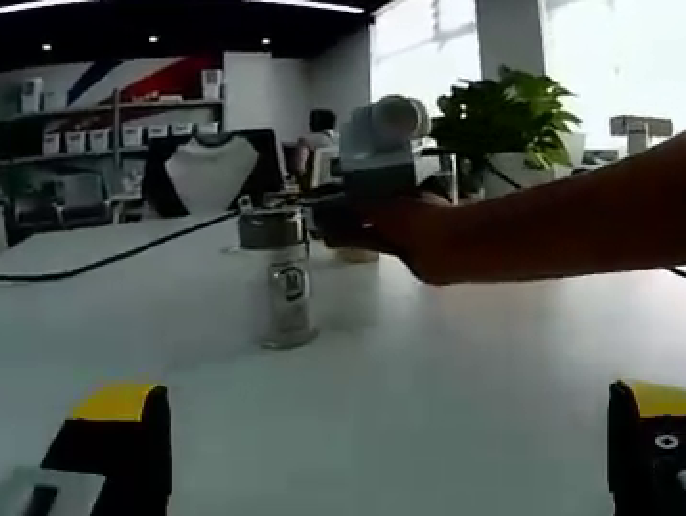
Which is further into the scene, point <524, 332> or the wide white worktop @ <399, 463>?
That would be point <524, 332>.

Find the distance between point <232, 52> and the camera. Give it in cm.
That's 473.6 cm.

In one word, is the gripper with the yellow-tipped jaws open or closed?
Open

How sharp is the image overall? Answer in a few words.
Soft and somewhat blurry

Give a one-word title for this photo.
Workspace

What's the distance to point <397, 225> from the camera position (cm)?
Looks like 29.6 cm.

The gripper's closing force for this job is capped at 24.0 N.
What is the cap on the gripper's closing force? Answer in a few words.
24.0 N

